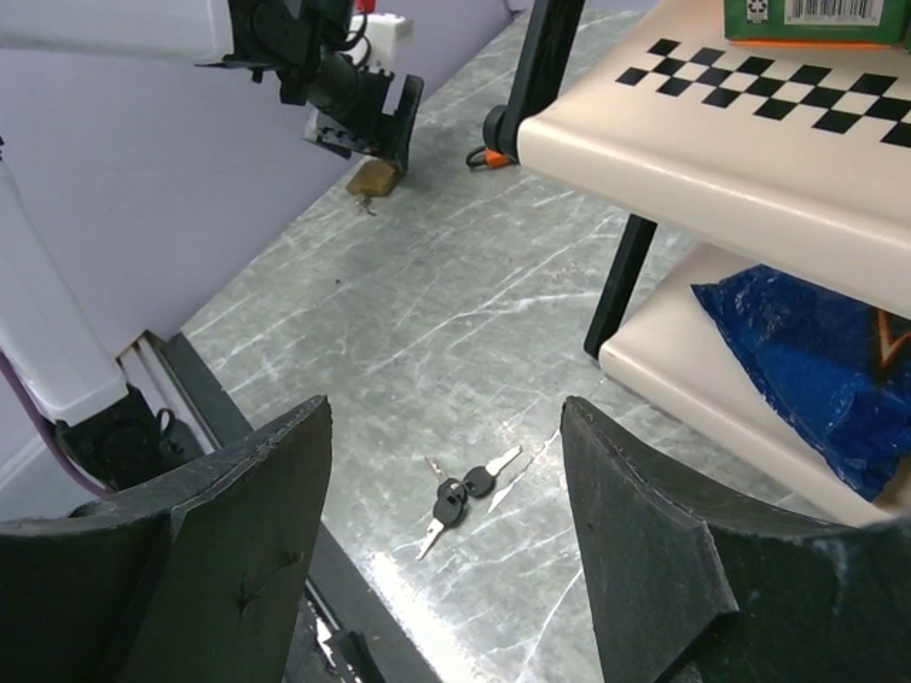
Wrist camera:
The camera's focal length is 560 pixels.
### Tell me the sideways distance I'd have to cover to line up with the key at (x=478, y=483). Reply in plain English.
It comes to 15mm to the right.

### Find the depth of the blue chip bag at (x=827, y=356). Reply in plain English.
Estimated at 316mm.

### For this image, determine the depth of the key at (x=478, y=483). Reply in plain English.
Roughly 431mm from the viewpoint.

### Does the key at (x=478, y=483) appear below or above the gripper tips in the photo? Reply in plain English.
The key at (x=478, y=483) appears below the gripper tips in the photo.

